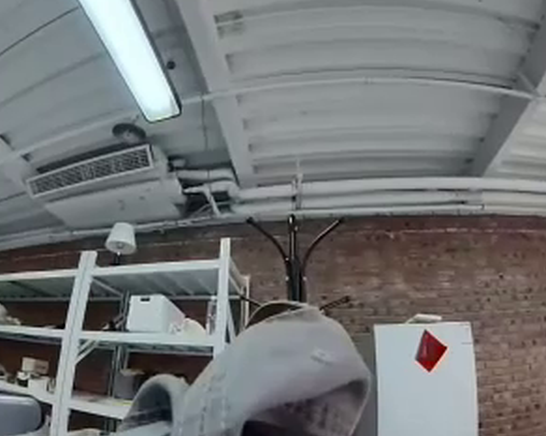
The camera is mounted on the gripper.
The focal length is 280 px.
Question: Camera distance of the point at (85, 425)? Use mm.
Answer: Around 1486 mm

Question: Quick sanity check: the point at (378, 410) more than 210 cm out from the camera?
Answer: Nope

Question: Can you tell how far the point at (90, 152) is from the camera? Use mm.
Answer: Around 2097 mm

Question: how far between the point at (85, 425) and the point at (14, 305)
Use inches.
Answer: Around 67.8 in

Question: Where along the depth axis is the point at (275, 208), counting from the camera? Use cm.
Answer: Around 217.0 cm

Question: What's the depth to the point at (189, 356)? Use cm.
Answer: Around 182.2 cm

